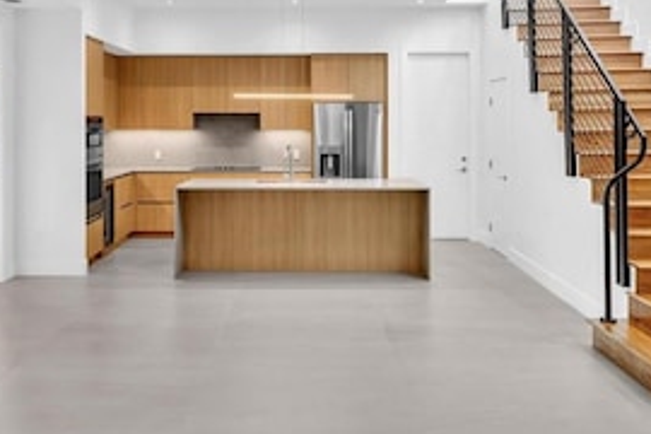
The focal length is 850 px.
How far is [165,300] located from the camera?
6.99 m

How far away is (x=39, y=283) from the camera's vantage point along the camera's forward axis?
7689 millimetres

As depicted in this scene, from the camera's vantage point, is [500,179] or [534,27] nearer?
[534,27]

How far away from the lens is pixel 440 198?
34.8 ft

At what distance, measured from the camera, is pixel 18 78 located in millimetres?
7863

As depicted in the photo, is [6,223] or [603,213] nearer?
[603,213]

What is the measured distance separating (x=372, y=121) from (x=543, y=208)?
9.30 feet

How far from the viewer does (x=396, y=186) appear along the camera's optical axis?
7985mm

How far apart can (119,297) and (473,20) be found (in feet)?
18.5

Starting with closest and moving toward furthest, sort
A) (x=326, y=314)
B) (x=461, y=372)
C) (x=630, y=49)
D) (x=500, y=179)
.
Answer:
(x=461, y=372) < (x=326, y=314) < (x=630, y=49) < (x=500, y=179)

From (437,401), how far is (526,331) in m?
1.74

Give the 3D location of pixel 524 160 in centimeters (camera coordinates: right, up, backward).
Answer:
(192, 56, -836)

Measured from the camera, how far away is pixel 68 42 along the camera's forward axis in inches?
308

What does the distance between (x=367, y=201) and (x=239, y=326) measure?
2606 millimetres

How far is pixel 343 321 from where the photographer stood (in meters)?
6.24

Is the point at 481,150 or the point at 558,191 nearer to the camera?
the point at 558,191

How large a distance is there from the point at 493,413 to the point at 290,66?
7076 millimetres

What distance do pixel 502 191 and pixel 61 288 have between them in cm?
470

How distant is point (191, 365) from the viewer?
16.6ft

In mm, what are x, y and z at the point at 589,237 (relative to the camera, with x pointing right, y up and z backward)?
(1963, -140, -6485)

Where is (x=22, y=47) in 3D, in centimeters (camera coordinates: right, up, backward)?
(-286, 161, -786)

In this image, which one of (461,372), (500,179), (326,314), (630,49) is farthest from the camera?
(500,179)

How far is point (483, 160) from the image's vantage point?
33.7 feet
